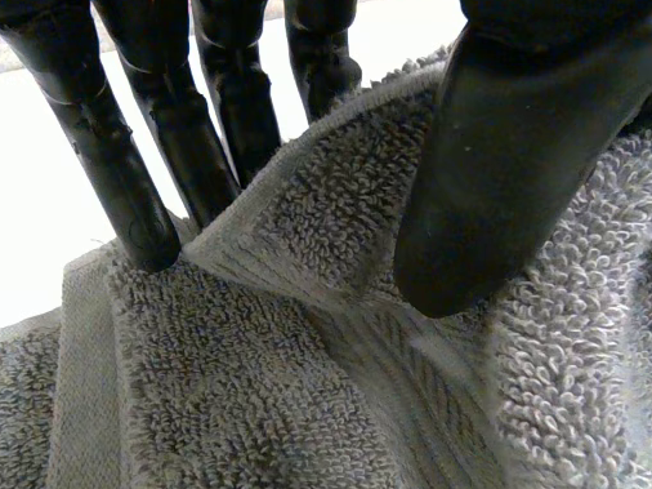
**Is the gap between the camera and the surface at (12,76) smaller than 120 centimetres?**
yes

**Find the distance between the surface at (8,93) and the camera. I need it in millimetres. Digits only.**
476

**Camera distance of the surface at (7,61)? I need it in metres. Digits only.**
0.536

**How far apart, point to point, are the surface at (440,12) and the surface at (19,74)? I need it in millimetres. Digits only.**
475

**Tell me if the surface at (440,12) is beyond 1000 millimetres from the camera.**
no

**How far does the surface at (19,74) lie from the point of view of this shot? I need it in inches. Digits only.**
20.7

